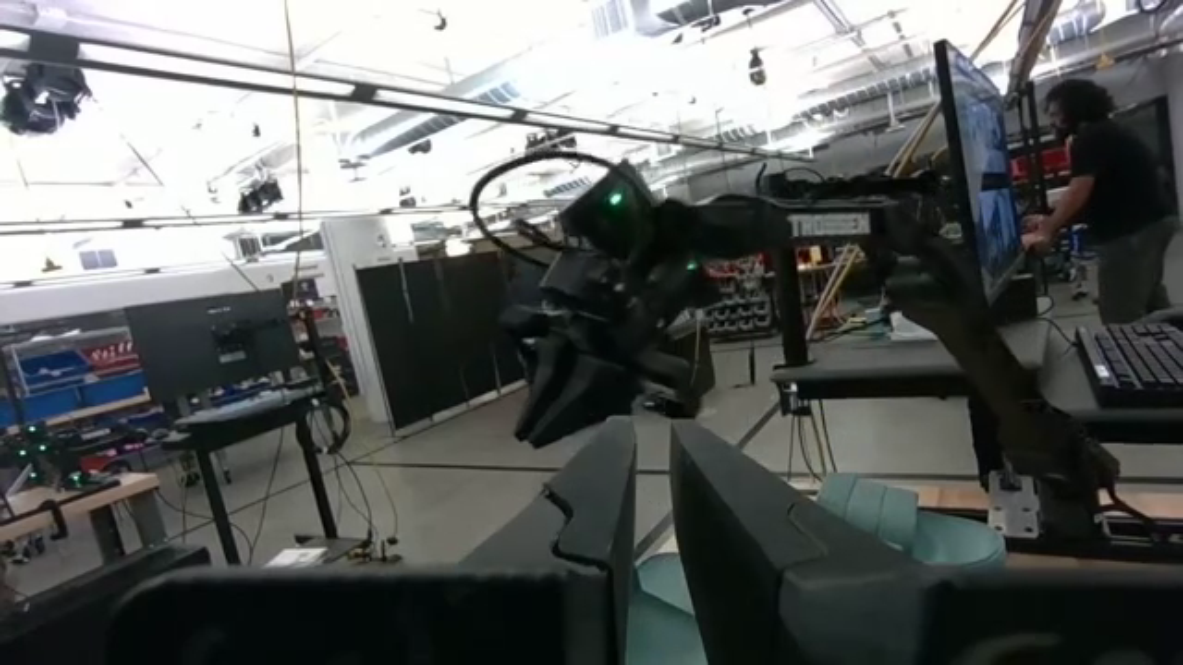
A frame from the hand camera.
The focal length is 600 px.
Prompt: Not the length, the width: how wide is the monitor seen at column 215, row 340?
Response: 0.41 m.

